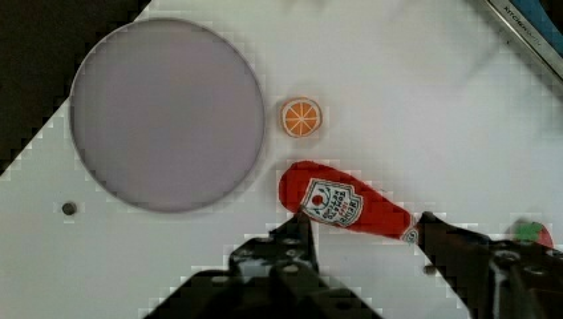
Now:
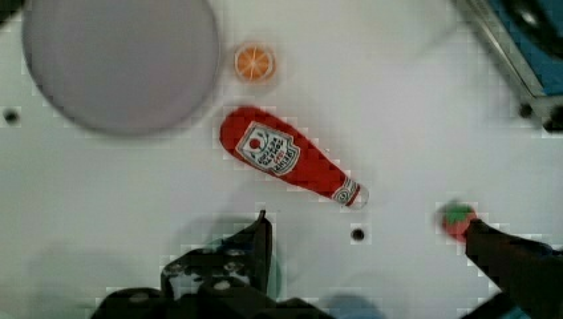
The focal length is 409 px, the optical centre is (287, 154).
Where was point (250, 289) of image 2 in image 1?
on the gripper
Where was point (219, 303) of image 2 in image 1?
on the gripper
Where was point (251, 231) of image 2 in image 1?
on the gripper
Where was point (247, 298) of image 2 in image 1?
on the gripper
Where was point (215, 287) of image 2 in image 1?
on the gripper
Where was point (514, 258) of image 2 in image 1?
on the gripper
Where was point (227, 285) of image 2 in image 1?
on the gripper
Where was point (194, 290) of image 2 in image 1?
on the gripper
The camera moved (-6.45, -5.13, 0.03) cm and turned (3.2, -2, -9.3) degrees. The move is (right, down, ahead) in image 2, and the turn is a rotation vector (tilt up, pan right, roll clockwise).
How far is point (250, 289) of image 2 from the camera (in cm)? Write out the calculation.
In image 1: it moves with the camera, so can't triangulate
Depth ≈ 10.0 cm
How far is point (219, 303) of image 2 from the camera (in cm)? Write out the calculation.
In image 1: it moves with the camera, so can't triangulate
Depth ≈ 9.4 cm
